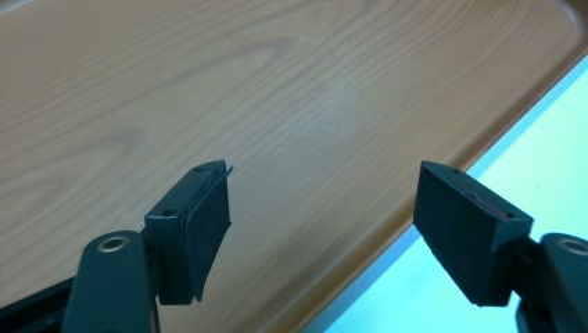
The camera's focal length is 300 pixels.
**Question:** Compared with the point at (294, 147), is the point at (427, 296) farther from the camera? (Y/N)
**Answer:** N.

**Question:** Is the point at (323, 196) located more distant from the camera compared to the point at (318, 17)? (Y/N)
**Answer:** N.

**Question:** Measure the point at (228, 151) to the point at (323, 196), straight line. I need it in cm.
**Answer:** Roughly 5.4 centimeters.

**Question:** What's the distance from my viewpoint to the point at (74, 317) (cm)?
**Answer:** Roughly 4.9 centimeters.

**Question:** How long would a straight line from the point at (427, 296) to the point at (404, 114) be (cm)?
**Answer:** Roughly 9.3 centimeters.

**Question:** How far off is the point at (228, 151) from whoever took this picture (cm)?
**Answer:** Roughly 15.6 centimeters.

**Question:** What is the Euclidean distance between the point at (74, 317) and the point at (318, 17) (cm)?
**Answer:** Roughly 19.6 centimeters.

